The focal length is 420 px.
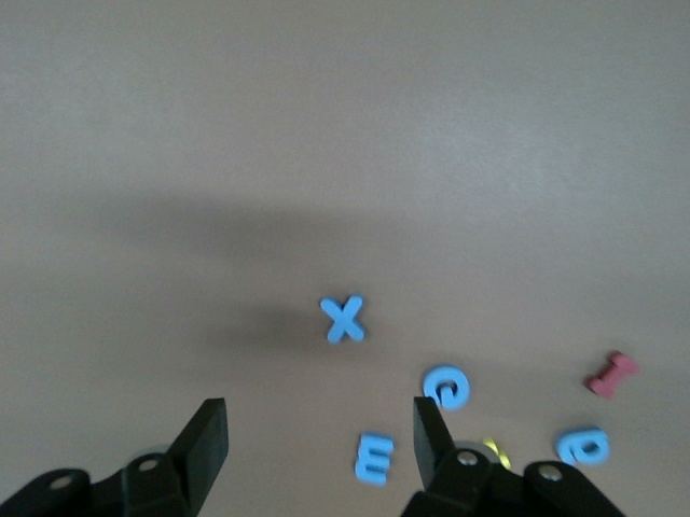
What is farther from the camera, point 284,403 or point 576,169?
point 284,403

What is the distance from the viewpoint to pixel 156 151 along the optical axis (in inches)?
11.24

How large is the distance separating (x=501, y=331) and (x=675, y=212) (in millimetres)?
134

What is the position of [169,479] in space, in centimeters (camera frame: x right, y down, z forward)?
(-4.4, 5.5, 10.3)

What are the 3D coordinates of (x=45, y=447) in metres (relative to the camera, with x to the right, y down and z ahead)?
(-0.241, 0.150, 0.331)

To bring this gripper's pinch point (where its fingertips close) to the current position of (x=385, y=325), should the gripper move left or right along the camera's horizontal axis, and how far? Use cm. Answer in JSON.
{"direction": "right", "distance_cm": 3.8}

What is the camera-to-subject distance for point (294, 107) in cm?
27.4

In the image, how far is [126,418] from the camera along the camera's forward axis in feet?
1.054

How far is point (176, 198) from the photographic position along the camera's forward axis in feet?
0.951

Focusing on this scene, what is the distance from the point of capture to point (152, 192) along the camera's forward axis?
0.291 m

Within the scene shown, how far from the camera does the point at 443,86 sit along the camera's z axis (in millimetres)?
265

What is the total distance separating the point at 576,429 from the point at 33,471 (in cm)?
42.2

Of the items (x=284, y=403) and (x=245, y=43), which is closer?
(x=245, y=43)

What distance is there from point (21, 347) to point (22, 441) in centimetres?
8.0

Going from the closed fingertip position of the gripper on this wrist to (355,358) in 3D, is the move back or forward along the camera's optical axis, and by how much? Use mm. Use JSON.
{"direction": "forward", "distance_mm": 136}

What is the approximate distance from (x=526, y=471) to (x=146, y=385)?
0.959 feet

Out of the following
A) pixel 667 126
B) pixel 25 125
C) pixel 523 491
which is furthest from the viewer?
pixel 25 125

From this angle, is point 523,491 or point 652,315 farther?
point 652,315

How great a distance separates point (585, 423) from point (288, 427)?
215 millimetres

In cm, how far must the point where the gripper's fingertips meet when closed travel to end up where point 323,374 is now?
14.2

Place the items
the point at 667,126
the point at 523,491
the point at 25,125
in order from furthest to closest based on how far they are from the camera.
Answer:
the point at 25,125 → the point at 667,126 → the point at 523,491

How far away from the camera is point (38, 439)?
330 mm

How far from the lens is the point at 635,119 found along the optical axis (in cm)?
26.0

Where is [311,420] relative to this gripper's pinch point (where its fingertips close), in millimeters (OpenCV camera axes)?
(-16, 60, 146)

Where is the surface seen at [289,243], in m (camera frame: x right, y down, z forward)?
(-0.040, -0.011, 0.289)

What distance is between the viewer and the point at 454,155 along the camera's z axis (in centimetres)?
27.2

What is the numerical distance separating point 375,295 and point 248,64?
17.6cm
